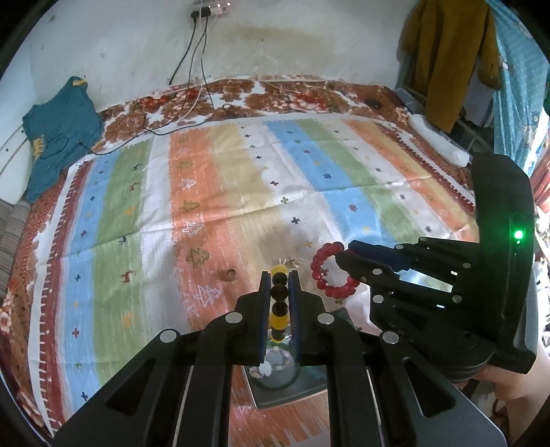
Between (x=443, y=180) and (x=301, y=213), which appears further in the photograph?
(x=443, y=180)

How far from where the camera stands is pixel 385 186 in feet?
1.692

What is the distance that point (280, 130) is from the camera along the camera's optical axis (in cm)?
63.2

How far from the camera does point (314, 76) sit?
0.899 metres

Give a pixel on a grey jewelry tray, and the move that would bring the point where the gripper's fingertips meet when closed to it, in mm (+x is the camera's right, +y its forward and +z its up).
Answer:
(292, 389), offset (18, 86, -178)

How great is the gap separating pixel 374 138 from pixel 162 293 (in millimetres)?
826

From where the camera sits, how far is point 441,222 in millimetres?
456

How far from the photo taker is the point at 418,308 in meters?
0.096

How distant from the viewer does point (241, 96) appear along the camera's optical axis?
0.747 meters

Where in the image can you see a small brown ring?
[229, 274]

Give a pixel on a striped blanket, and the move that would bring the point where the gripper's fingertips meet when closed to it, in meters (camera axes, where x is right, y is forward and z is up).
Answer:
(241, 192), offset (-0.079, 0.305, 0.106)

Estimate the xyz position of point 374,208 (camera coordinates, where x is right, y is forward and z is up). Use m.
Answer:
(0.221, 0.455, 0.043)

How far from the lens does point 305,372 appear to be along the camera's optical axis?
23.3cm

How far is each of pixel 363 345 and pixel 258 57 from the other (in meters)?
1.083

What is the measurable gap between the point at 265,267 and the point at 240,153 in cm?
33.0

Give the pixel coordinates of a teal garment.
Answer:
(58,137)

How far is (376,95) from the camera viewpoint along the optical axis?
0.906 metres

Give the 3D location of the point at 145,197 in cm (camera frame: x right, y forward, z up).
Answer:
(-29.6, 39.8, 6.5)

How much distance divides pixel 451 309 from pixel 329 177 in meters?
0.453

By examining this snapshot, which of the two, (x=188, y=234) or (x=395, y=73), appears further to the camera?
(x=395, y=73)

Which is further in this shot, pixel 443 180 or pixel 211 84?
pixel 211 84
